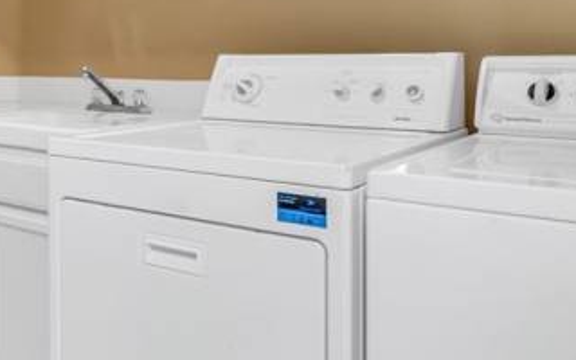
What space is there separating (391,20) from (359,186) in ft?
2.88

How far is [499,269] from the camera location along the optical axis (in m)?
1.09

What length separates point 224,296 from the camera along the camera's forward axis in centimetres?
135

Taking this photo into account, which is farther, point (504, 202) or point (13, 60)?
point (13, 60)

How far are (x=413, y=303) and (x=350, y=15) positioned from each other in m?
1.08

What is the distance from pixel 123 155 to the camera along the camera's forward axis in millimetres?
1467

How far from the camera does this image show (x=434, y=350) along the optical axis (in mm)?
1168

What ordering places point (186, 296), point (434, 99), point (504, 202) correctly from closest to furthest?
point (504, 202) < point (186, 296) < point (434, 99)

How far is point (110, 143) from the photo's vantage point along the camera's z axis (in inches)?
59.1

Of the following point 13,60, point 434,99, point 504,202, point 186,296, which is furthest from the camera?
point 13,60

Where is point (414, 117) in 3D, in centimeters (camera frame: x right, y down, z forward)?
(27, -14, 167)

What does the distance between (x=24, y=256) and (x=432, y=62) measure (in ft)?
3.91

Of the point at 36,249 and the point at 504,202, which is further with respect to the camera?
the point at 36,249

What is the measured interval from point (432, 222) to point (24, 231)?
128 centimetres

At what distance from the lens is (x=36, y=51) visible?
2951 mm

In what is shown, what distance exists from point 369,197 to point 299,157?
0.16 meters

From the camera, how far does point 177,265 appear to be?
1.40m

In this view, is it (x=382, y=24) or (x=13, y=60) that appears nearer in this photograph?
(x=382, y=24)

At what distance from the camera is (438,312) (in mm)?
1153

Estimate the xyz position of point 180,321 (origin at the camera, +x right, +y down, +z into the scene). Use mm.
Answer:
(-199, 253, 1412)

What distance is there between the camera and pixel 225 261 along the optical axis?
52.8 inches

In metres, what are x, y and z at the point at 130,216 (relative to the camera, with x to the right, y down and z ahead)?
(-0.31, 0.07, 1.46)

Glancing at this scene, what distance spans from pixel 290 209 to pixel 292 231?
0.04m
